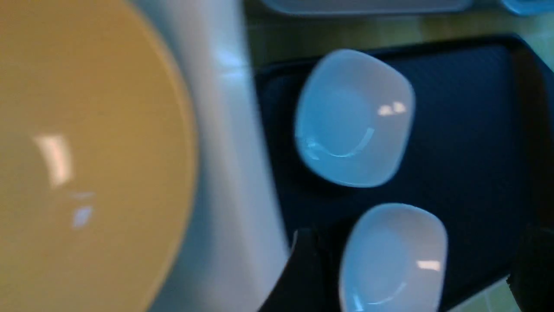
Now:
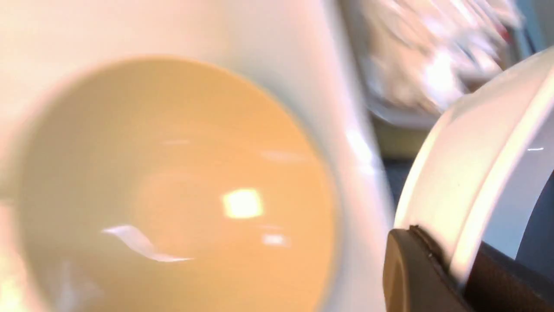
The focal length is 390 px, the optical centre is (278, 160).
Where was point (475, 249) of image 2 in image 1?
moved
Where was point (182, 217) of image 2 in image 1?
out of view
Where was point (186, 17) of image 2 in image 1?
out of view
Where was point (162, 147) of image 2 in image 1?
out of view
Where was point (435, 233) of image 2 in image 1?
on the gripper
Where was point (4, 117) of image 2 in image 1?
out of view
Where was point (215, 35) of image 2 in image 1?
out of view
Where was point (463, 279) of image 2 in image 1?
on the gripper
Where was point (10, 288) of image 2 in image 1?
out of view
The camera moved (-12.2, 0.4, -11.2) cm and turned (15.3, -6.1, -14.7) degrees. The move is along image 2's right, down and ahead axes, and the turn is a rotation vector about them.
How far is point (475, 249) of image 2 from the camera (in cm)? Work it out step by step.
Match in image 1: it moved, so can't triangulate
Depth by eye ≈ 8.7 cm
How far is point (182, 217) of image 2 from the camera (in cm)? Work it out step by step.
Match in image 1: out of view, so can't triangulate
Depth by eye ≈ 32.9 cm
